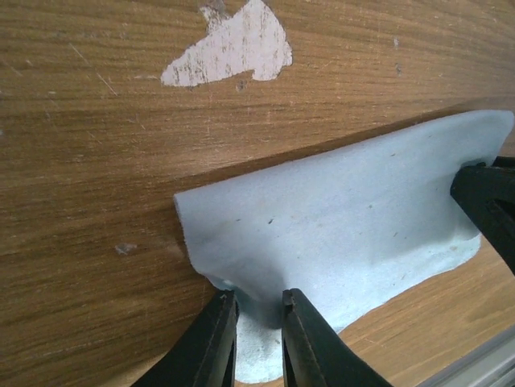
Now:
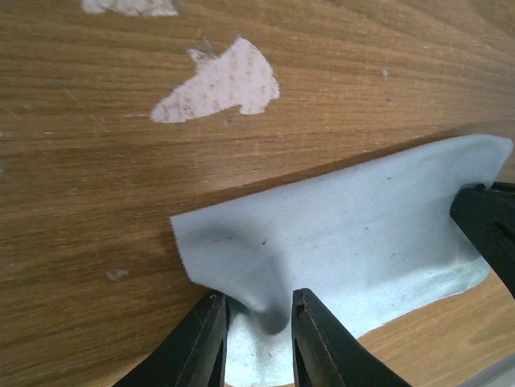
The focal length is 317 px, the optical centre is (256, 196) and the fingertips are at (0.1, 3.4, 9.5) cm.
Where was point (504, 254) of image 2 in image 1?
[504, 231]
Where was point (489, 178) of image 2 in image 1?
[491, 154]
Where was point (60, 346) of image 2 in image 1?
[67, 324]
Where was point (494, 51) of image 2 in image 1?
[500, 24]
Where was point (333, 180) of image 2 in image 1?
[340, 156]
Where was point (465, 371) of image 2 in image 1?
[461, 348]
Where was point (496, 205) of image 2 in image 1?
[497, 182]
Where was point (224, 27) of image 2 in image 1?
out of view
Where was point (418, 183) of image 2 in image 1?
[420, 160]
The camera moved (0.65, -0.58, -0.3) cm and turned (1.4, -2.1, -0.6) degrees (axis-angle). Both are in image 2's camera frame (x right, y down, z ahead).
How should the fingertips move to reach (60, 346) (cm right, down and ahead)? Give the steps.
Match in image 1: (67, 324)
Lens distortion: small
Corrected for the turn = (67, 324) rotated by (-1.4, 2.1, 0.6) degrees = (79, 328)
Parallax in x = 79 - 60 = 19 px
Pixels from centre = 79 - 256 = -177 px
Depth = (focal length * move right - pixels from centre * move ahead) / parallax = (317 * 0.65 - (-177) * (-0.3)) / 19 = (206.05 - 53.1) / 19 = 152.95 / 19 = 8.0 cm
Right of the camera = (x - centre x) * depth / focal length = (60 - 256) * 8.0 / 317 = -4.9 cm
Down from the camera = (y - centre y) * depth / focal length = (346 - 196) * 8.0 / 317 = 3.8 cm
From the fingertips = (right, down, depth) - fingertips = (-4.9, 3.8, 8.0) - (0.1, 3.4, 9.5) = (-5.0, 0.4, -1.5) cm
Between the fingers? no
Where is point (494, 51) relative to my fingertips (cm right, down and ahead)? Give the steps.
Match in image 1: (500, 24)
Lens distortion: small
Corrected for the turn = (500, 24) rotated by (-1.4, 2.1, 0.6) degrees = (517, 32)
Parallax in x = 517 - 494 = 23 px
Pixels from centre = 517 - 256 = 261 px
Depth = (focal length * move right - pixels from centre * move ahead) / parallax = (317 * 0.65 - 261 * (-0.3)) / 23 = (206.05 - (-78.3)) / 23 = 284.35 / 23 = 12.4 cm
Right of the camera: about 9.5 cm
Down from the camera: about -5.7 cm
From the fingertips = (right, down, depth) - fingertips = (9.5, -5.7, 12.4) - (0.1, 3.4, 9.5) = (9.4, -9.1, 2.9) cm
Between the fingers? no
